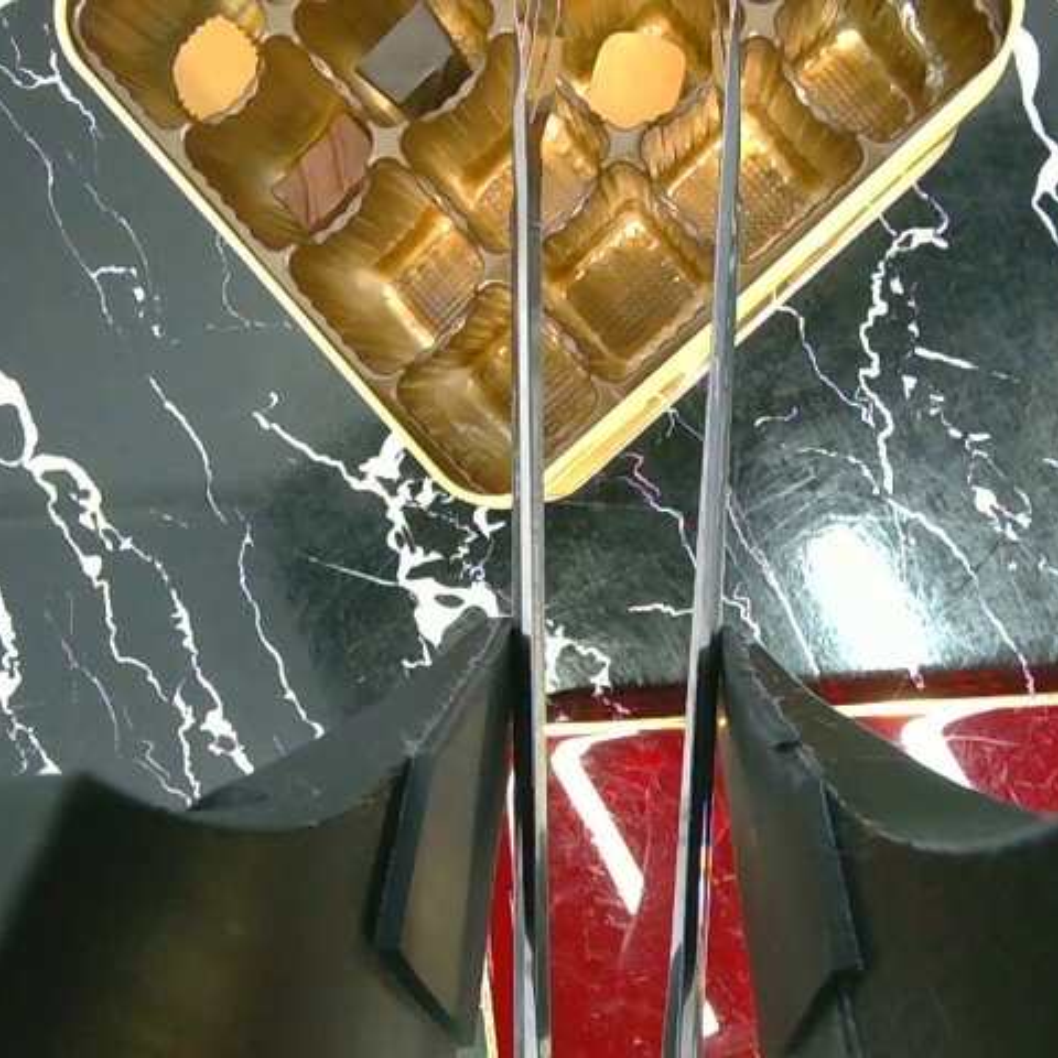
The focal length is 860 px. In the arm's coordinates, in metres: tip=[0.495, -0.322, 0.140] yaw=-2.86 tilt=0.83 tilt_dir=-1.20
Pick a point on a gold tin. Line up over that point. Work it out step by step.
Gold tin: pixel (858, 87)
Going straight down, the gripper lands at: (658, 583)
Offset right in the image ≈ 0.057 m
Offset up in the image ≈ 0.147 m
Image right, in the arm's axes = (cos(yaw), sin(yaw)) = (cos(-2.86), sin(-2.86)) = (-0.961, -0.278)
Image up, in the arm's axes = (-sin(yaw), cos(yaw)) = (0.278, -0.961)
Move = offset right * image right + offset up * image up = 0.057 * (-0.961, -0.278) + 0.147 * (0.278, -0.961) = (-0.014, -0.157) m
Target = tip + move = (0.495, -0.322) + (-0.014, -0.157) = (0.481, -0.479) m
Distance to move = sqrt((-0.014)^2 + (-0.157)^2) = 0.158 m
Lined up to begin with (within 0.02 m)? 0.158 >= 0.02, so no
